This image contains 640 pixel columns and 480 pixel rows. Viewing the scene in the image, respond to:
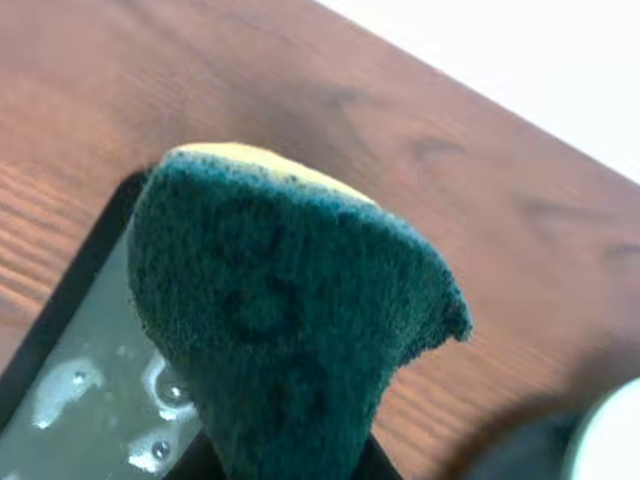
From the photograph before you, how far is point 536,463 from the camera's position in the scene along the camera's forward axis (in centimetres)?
33.8

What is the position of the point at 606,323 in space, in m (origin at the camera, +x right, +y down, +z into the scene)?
(0.239, 0.070, 0.410)

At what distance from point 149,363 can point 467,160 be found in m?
0.304

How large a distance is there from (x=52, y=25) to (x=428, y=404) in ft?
1.247

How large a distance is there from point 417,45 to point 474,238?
18.0 cm

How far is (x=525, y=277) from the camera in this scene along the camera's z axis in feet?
1.298

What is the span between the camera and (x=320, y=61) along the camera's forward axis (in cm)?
39.3

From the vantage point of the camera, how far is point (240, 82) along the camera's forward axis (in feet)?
1.179

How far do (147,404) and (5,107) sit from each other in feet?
0.703

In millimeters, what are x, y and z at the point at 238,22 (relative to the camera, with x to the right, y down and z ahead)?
(-67, -178, 377)

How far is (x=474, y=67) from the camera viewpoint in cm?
42.5

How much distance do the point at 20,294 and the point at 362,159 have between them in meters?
0.257

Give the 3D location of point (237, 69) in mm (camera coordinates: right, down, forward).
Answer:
(-66, -133, 362)

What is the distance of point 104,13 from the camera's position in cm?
33.8

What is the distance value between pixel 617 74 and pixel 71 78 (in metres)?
0.420

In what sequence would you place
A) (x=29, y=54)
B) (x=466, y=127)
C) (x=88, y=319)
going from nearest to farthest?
(x=88, y=319), (x=29, y=54), (x=466, y=127)

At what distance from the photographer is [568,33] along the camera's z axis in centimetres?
37.3

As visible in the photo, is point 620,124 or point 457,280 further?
point 620,124

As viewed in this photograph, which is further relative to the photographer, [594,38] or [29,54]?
[594,38]

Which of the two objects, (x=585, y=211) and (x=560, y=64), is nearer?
(x=560, y=64)

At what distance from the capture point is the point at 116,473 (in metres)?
0.249

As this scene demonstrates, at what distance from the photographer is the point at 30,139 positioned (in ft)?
0.957

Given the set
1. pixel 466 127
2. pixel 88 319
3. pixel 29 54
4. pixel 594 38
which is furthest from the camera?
pixel 466 127
